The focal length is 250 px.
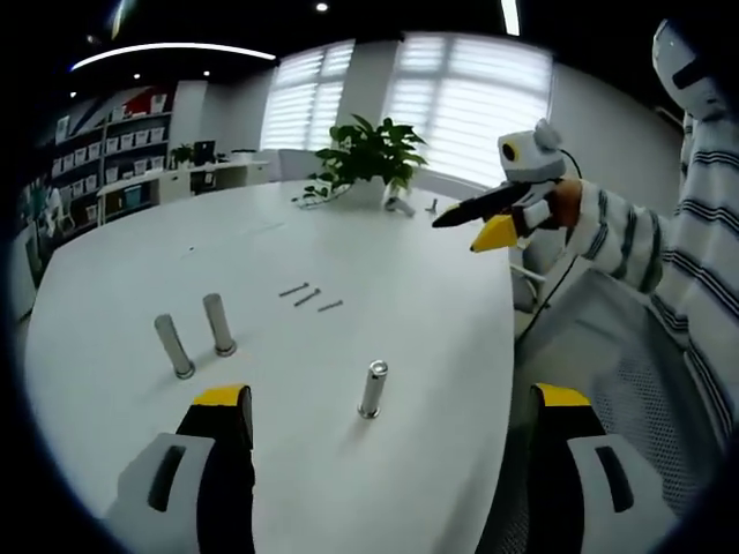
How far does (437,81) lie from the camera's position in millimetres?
1922

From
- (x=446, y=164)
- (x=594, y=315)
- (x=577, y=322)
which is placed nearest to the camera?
(x=594, y=315)

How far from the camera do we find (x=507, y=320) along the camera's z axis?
0.38m

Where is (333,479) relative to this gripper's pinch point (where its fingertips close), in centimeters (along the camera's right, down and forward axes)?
(-4.3, 8.7, 1.9)

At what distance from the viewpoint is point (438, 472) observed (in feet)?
0.49

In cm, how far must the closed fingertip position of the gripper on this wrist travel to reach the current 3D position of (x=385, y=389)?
11.7

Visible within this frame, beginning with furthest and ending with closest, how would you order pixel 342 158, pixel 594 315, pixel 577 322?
pixel 342 158 > pixel 577 322 > pixel 594 315

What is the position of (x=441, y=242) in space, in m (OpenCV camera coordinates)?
(0.159, -0.113, 0.681)

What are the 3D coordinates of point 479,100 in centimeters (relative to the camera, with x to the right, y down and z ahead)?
(94.9, -184.2, 183.8)

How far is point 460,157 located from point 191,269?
97.21 inches

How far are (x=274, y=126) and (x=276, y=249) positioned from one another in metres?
4.04

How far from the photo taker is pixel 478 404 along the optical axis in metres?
0.22

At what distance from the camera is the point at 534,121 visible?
1.68 meters

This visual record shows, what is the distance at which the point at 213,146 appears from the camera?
2497 mm

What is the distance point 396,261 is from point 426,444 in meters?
0.37

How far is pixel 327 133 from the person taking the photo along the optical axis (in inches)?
109.33

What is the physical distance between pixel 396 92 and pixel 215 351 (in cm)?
295.7

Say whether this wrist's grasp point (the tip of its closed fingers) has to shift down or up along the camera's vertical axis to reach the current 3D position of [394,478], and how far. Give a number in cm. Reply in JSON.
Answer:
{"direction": "down", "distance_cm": 9.2}

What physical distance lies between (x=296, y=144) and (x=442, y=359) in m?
3.79

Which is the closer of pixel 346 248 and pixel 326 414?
pixel 326 414

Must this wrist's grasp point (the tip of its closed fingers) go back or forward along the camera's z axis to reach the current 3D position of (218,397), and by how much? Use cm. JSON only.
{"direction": "back", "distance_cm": 4.4}

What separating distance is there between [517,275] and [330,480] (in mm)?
1583

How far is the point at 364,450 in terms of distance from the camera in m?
0.16

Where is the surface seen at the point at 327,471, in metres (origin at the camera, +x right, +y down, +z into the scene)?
(-0.044, 0.141, 0.139)

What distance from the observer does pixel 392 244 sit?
585 millimetres

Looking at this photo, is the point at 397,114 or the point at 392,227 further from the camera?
the point at 397,114
